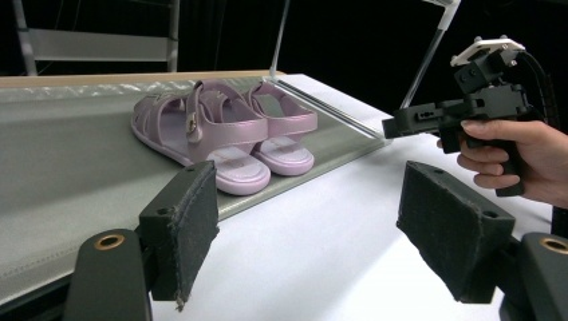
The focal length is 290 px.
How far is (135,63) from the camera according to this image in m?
1.816

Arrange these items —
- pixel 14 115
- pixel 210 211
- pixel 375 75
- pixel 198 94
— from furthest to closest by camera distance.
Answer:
1. pixel 375 75
2. pixel 14 115
3. pixel 198 94
4. pixel 210 211

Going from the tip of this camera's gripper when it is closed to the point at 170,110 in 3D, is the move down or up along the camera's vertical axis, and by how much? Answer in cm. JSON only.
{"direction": "up", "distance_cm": 6.0}

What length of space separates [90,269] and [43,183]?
20.8cm

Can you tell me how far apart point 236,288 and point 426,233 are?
133mm

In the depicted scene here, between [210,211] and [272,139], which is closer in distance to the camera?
[210,211]

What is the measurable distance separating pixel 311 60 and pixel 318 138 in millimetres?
1203

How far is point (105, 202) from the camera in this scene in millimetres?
211

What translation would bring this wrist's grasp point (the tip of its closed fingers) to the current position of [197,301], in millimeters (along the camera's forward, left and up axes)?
(54, 60, -74)

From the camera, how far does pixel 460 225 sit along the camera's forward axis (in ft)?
0.239

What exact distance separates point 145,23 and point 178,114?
1851mm

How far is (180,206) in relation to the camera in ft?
0.246

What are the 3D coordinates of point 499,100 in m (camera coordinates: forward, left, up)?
(0.277, -0.207, 0.058)

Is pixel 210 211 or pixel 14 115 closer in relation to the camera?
pixel 210 211

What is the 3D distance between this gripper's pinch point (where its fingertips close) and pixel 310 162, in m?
0.180

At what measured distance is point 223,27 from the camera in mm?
1774

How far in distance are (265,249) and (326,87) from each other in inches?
17.67

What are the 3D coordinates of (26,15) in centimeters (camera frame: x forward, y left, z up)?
(137.5, 122.4, 69.2)

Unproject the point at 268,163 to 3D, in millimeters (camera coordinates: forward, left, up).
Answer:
(280, 15, -3)

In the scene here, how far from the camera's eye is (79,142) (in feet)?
0.861

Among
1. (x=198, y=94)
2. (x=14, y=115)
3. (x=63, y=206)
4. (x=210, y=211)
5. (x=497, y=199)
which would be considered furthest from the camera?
(x=497, y=199)

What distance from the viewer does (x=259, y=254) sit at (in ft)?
0.679

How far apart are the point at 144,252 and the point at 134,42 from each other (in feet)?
6.494

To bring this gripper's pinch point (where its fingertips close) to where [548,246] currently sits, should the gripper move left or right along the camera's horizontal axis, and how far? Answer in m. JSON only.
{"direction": "right", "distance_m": 0.046}

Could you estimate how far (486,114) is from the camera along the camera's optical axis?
10.87 inches

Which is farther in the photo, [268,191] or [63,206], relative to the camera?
[268,191]

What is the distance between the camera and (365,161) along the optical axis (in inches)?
14.45
